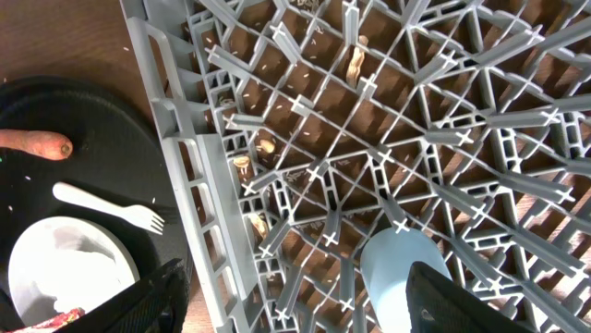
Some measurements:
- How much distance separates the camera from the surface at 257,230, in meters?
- 0.336 m.
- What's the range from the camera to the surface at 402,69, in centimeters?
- 27.5 cm.
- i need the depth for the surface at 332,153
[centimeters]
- 30.4 cm.
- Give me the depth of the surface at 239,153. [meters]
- 0.313 m.
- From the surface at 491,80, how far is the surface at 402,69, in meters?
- 0.080 m.
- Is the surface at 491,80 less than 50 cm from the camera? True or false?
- True.
